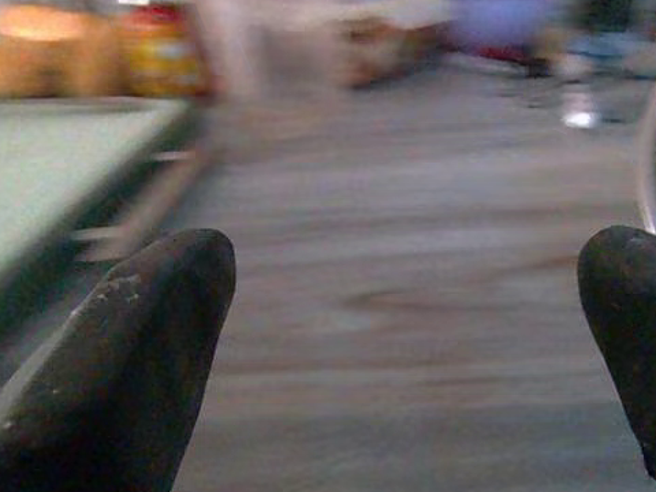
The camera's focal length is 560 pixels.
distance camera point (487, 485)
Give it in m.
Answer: 0.156
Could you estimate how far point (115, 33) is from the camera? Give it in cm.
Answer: 46.0
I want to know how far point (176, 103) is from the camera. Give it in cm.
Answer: 40.8
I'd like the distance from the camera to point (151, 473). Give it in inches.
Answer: 2.8
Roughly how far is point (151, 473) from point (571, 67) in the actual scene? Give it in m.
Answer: 0.500
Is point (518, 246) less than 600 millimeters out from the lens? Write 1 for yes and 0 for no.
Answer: 1
